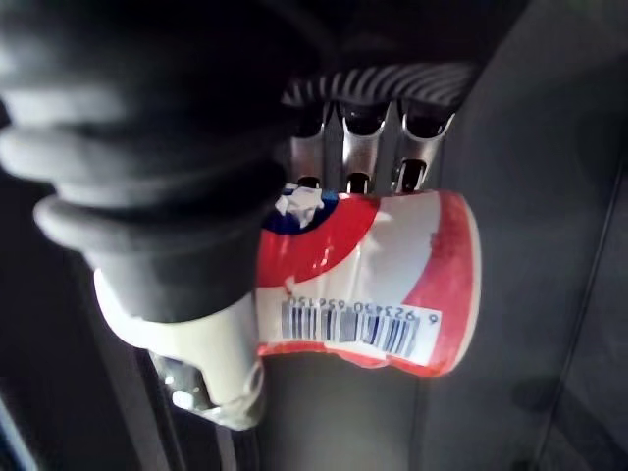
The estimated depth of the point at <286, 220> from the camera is 10 centimeters.
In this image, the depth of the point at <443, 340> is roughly 9 centimeters.
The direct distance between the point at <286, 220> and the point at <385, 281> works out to 4 centimeters.
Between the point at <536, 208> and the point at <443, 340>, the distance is 38 centimeters.
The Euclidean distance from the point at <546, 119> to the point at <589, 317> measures 27 centimeters.
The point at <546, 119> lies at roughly 34 centimeters from the camera.
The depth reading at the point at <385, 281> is 9 centimeters.
